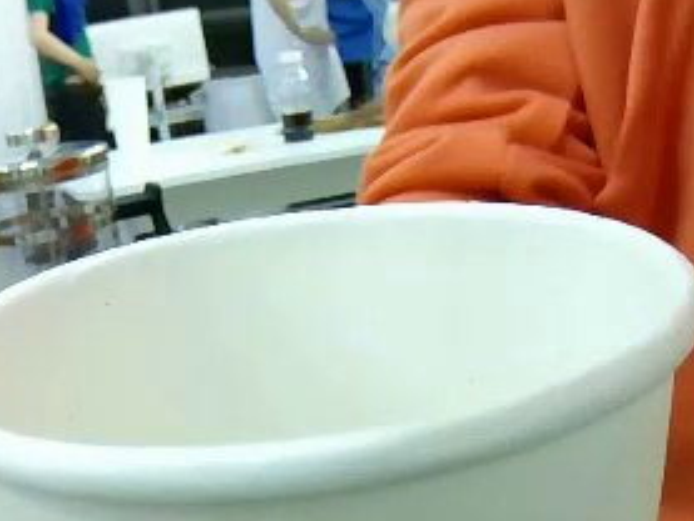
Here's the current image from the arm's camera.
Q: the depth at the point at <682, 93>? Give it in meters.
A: The depth of the point at <682, 93> is 0.286 m.
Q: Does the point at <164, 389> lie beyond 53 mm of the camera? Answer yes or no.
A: Yes.
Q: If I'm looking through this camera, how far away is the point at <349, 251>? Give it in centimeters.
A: The z-distance from the camera to the point at <349, 251> is 13.6 cm.
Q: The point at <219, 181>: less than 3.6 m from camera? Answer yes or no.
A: Yes.
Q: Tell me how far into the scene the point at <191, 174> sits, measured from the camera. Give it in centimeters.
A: Seen from the camera, the point at <191, 174> lies at a depth of 162.1 cm.
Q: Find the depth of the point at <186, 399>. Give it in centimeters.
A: Seen from the camera, the point at <186, 399> lies at a depth of 13.0 cm.
